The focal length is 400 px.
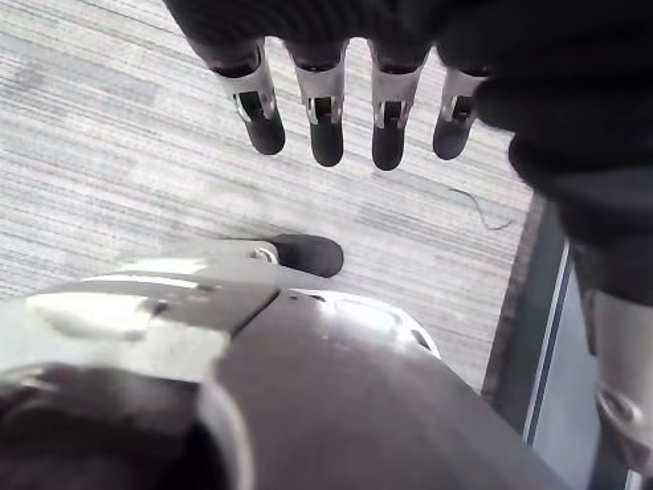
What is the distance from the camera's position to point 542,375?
454 millimetres

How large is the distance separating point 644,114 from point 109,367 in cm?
11.1

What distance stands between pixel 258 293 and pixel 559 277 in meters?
0.447

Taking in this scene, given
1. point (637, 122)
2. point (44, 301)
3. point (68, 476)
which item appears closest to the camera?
point (637, 122)

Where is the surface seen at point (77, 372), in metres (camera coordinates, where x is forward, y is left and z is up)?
(0.096, 0.054, -0.028)

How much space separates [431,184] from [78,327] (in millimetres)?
559

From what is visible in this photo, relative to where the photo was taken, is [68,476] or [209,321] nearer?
[68,476]

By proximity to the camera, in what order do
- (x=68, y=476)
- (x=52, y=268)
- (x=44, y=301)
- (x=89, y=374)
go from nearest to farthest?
(x=68, y=476) < (x=89, y=374) < (x=44, y=301) < (x=52, y=268)

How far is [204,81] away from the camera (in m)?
0.601

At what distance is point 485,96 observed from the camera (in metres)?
0.069

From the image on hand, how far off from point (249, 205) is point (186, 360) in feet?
1.661

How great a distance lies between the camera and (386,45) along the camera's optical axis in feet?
0.348

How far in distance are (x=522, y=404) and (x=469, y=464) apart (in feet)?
1.582

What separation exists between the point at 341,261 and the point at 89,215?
33.8cm

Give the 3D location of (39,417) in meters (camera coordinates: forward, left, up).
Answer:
(0.084, 0.055, -0.033)

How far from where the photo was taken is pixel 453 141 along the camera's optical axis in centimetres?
17.2

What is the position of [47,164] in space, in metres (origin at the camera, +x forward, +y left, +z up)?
(0.582, 0.360, 0.103)

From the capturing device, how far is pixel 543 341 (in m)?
0.462

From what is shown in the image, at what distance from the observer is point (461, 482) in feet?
0.226

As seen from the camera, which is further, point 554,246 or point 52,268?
point 52,268

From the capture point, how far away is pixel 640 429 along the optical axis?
3.02 inches

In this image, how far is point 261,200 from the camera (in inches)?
23.44

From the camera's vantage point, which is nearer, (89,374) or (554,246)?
(89,374)
